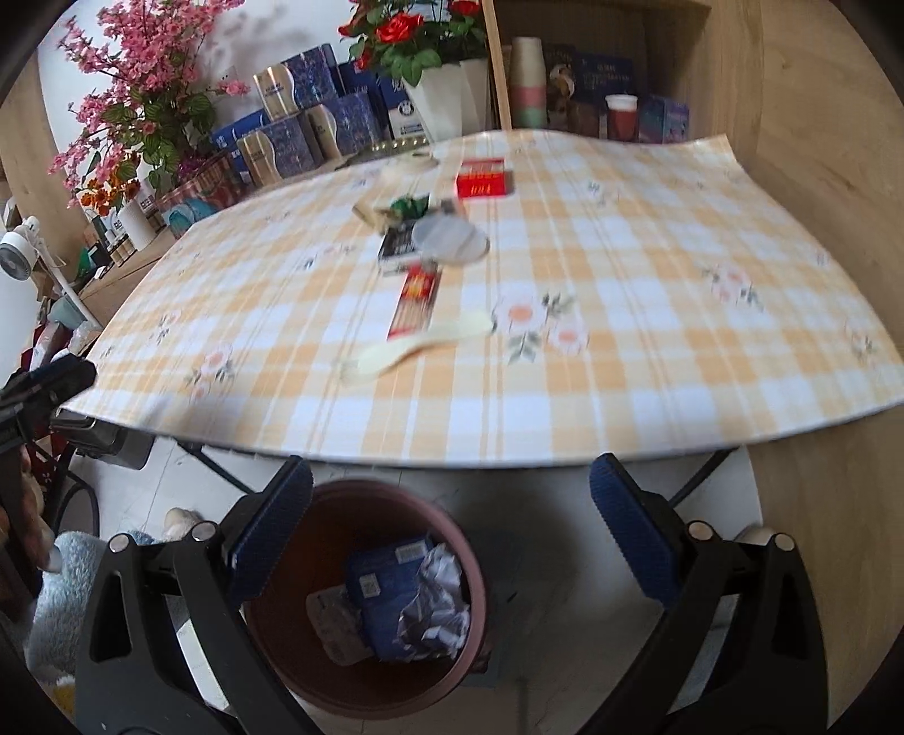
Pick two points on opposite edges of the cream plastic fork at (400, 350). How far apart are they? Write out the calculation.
True span ≈ 11.2 cm
Endpoints: (340, 374), (490, 316)
Apparent span = sqrt((490 - 340)^2 + (374 - 316)^2) = 161 px
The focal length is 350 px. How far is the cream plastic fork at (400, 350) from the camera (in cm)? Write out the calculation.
Depth = focal length * true span / apparent span = 350 * 11.2 / 161 = 24.3 cm
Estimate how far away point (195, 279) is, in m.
0.401
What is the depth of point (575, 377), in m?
0.198
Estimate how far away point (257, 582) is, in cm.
6.3
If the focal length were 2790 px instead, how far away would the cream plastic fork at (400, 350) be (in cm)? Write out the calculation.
Depth = focal length * true span / apparent span = 2790 * 11.2 / 161 = 194.1 cm
